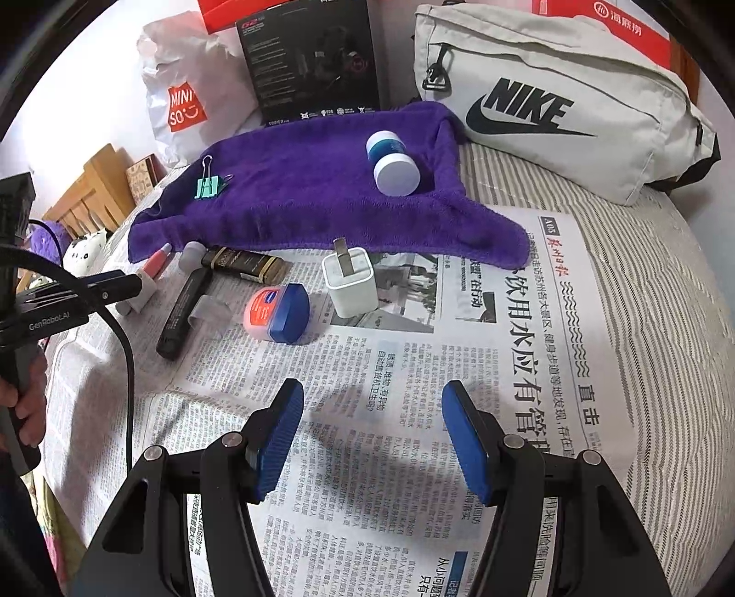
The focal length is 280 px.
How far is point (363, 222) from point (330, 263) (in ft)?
0.140

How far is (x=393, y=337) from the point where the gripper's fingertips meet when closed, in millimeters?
36

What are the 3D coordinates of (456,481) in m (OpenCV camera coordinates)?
(0.037, 0.074, 0.105)

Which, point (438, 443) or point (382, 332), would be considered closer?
point (438, 443)

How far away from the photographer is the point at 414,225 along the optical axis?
0.171 m

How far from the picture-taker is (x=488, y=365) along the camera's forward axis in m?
0.136

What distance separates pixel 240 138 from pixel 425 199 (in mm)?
332

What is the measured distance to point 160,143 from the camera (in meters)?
0.361

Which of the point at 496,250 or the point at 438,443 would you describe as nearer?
the point at 438,443

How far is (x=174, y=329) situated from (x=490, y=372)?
0.202m

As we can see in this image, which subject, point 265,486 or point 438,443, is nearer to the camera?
point 265,486

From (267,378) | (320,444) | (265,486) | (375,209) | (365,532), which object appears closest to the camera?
(265,486)

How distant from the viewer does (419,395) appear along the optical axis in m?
0.132

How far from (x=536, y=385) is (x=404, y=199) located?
130 millimetres

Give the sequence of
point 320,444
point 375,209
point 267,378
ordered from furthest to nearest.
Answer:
point 375,209 → point 267,378 → point 320,444

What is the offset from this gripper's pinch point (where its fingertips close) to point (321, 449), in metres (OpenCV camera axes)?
(-0.025, 0.028, -0.009)

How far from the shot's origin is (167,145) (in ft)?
1.173

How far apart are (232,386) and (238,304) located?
2.49 inches

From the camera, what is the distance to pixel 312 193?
0.794ft

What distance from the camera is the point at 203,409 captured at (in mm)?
132

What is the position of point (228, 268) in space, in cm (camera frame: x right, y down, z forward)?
(-11.1, -3.4, 19.4)

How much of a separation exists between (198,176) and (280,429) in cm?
37.3

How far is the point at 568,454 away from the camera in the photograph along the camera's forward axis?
99 mm

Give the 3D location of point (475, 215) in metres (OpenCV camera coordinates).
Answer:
(0.061, -0.058, 0.154)

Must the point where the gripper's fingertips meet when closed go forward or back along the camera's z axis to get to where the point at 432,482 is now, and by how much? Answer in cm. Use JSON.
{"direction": "back", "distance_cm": 2.3}

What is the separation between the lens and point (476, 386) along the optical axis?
0.131 m

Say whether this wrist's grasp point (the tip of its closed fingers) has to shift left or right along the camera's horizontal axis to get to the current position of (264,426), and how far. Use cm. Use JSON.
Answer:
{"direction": "left", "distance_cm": 3.5}
